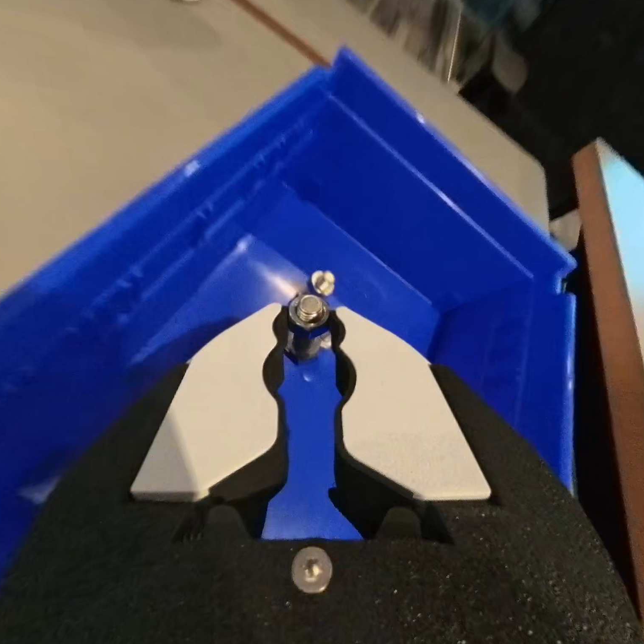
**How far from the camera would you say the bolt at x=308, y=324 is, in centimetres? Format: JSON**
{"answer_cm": 12.9}

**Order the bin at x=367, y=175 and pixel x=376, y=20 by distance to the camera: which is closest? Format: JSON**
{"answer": "bin at x=367, y=175"}

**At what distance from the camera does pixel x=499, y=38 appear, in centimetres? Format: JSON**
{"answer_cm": 66.8}

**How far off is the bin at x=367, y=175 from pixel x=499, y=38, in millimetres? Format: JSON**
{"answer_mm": 658}

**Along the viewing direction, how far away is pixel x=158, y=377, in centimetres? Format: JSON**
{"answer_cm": 18.4}

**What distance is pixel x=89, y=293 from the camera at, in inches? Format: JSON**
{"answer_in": 4.3}

